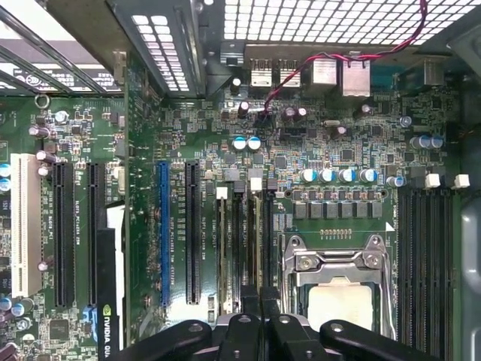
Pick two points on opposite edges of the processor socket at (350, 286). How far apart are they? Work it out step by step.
True size ≈ 7.4 cm
Edges: (282, 287), (391, 286)
Size in pixels = sqrt((391 - 282)^2 + (287 - 286)^2) = 109 px
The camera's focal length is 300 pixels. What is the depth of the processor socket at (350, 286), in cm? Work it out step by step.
Depth = focal length * true size / size in pixels = 300 * 7.4 / 109 = 20.4 cm
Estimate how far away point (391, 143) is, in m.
0.20
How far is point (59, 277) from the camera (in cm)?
18.3
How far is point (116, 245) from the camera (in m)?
0.12
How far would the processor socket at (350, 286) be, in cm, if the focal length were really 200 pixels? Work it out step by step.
Depth = focal length * true size / size in pixels = 200 * 7.4 / 109 = 13.6 cm
